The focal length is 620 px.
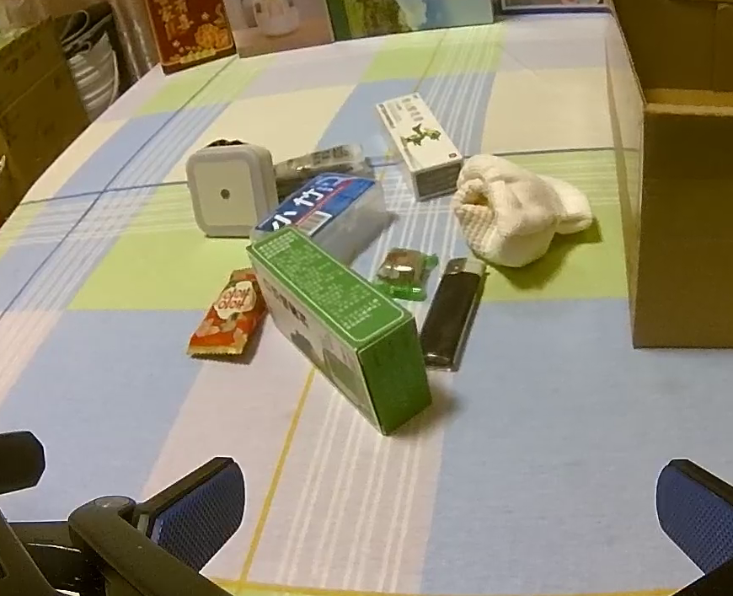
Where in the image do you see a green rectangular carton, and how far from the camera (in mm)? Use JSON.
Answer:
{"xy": [339, 316], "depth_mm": 275}

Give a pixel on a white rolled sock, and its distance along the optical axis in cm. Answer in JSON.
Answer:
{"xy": [521, 219], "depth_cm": 32.9}

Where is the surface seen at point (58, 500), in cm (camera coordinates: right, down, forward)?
(-16.7, 10.5, 29.7)

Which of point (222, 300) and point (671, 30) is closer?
point (222, 300)

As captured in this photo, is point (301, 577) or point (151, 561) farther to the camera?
point (301, 577)

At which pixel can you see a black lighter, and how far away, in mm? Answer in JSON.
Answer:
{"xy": [451, 312], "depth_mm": 334}

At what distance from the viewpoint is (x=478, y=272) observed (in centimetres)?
35.7

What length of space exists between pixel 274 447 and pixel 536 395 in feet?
0.421

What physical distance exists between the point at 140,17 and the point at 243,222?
152.2 centimetres

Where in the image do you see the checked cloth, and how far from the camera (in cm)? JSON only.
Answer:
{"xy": [537, 396], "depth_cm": 28.8}

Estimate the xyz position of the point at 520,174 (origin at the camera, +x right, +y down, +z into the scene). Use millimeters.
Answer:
(87, -72, 351)

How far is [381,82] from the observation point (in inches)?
24.79

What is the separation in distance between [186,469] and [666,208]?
0.254 m

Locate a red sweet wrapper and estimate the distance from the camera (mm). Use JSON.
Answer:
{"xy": [230, 314], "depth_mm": 363}

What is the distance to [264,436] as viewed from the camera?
0.305 metres

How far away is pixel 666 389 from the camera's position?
0.272 m

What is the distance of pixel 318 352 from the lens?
31.4cm

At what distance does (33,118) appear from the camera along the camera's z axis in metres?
1.280

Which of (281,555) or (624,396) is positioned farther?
(624,396)

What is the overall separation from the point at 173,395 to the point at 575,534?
22.5 centimetres

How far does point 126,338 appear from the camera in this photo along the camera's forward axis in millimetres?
392

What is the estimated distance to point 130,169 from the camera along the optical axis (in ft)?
1.979
